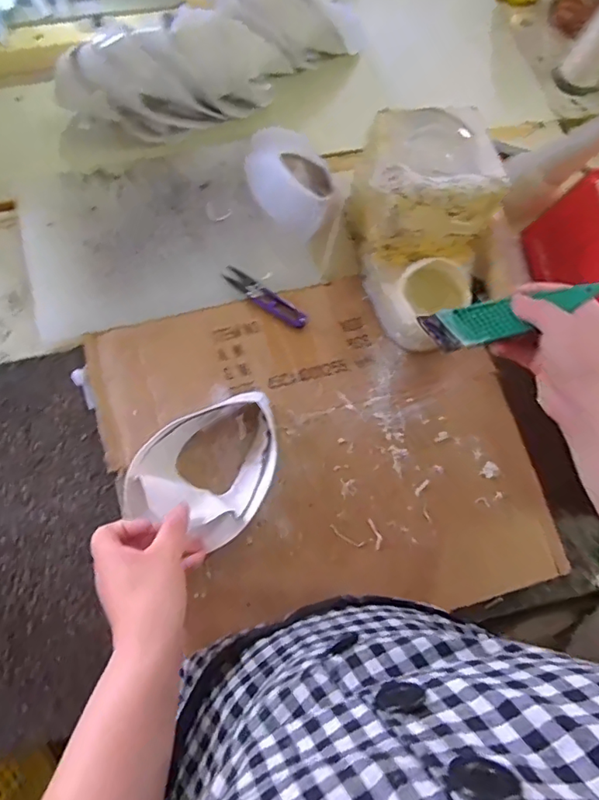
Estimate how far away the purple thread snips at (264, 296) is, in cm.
52.8
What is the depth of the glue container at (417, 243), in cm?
49.7
